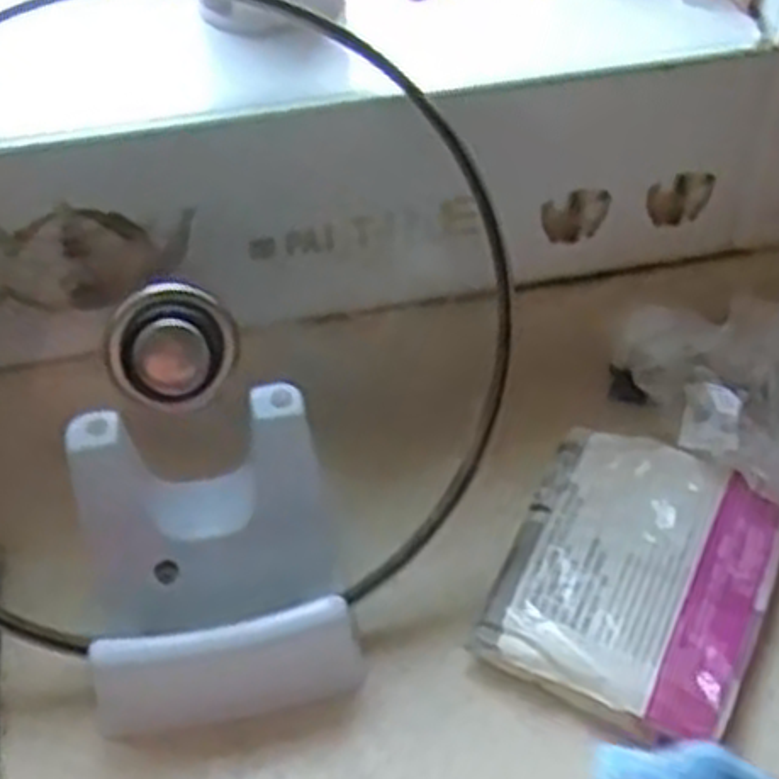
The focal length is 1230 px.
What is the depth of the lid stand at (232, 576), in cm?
59.3
